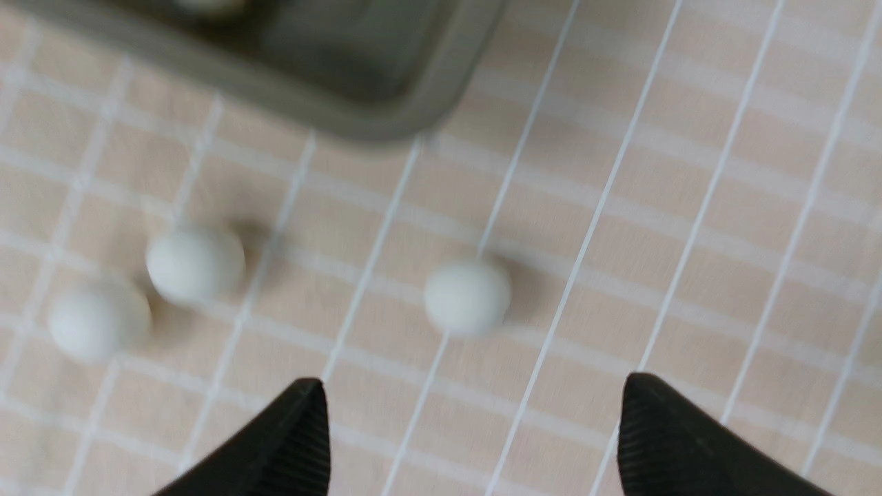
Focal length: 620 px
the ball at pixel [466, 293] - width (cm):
3.8
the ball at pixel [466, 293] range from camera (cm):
27.4
